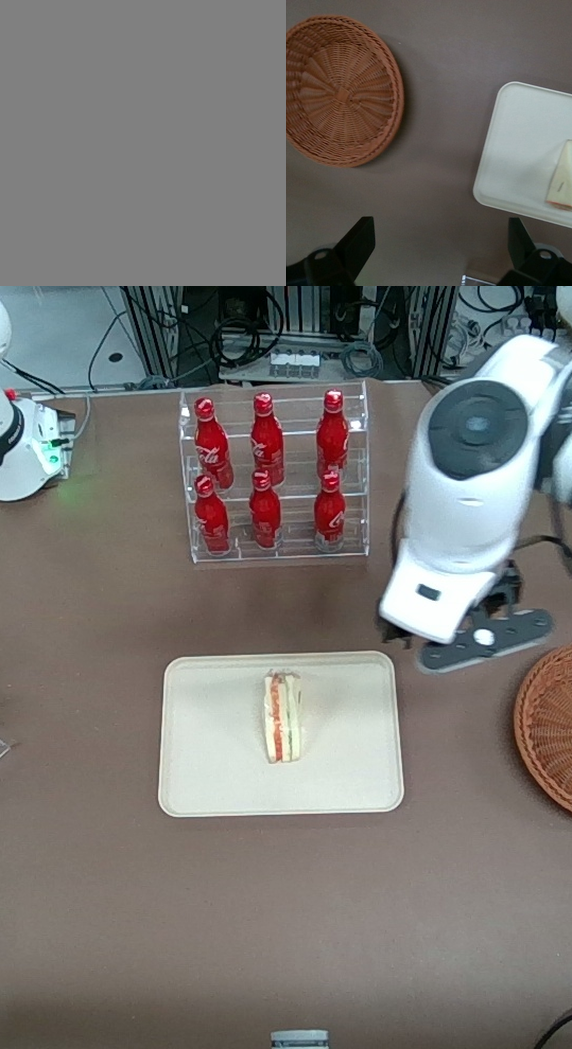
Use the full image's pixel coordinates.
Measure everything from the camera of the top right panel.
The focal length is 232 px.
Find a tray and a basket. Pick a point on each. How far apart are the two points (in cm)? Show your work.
Tray: pixel (524, 131), depth ≈ 47.4 cm
Basket: pixel (334, 89), depth ≈ 49.2 cm
Gap across the image ≈ 41.0 cm
Depth gap = 49.2 - 47.4 = 1.8 cm
Total distance = √(gap across the image² + depth gap²) = √(41.0² + 1.8²) = 41.0 cm
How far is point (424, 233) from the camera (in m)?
0.541
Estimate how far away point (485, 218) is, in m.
0.517
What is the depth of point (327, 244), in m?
0.580
